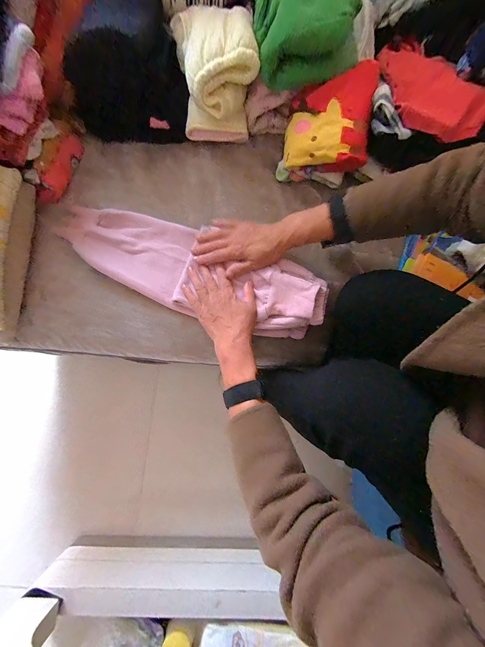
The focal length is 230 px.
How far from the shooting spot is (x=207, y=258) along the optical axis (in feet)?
1.349

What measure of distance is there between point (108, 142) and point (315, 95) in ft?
1.376

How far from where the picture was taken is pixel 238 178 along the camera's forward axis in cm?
47.0

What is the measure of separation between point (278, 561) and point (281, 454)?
0.291 feet

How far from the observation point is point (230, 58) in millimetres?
349

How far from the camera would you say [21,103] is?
341mm

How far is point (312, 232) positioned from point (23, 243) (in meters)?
0.524

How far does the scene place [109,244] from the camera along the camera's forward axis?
1.377ft

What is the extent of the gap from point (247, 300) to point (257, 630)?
0.668 meters

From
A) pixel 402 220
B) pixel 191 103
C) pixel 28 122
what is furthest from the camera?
pixel 191 103

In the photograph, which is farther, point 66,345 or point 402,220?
point 66,345

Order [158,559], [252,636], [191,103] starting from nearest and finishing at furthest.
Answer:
[191,103] < [252,636] < [158,559]

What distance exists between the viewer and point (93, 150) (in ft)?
1.557

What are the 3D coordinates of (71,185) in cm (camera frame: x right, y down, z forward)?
(-34.4, -27.6, 45.7)

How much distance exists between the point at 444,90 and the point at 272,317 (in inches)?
18.18

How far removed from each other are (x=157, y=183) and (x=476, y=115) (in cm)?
56.5

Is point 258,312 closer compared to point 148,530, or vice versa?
point 258,312

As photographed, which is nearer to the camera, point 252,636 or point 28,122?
point 28,122

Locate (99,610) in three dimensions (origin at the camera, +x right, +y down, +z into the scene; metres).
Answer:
(-0.287, 0.576, 0.457)

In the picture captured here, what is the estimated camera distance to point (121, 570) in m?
0.506

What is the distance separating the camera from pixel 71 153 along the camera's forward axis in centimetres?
45.4

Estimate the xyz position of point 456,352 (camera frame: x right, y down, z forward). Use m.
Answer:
(0.164, 0.022, 0.175)

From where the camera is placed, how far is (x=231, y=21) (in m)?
0.368
